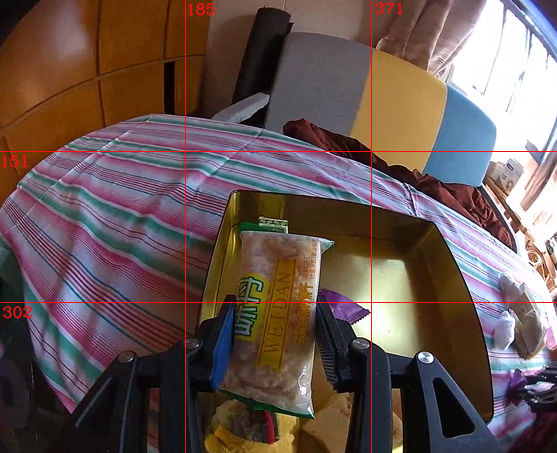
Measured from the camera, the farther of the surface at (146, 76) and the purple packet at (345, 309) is the surface at (146, 76).
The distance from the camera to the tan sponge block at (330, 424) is 10.0 centimeters.
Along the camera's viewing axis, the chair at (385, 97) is 73.1 centimeters out.
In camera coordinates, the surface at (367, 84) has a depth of 72.6 centimeters.
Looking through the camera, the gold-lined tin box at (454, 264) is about 20.7 centimeters away.
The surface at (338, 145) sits 53.1 centimeters from the camera.
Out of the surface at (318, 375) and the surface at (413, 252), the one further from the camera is the surface at (413, 252).
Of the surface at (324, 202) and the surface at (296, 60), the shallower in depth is the surface at (324, 202).
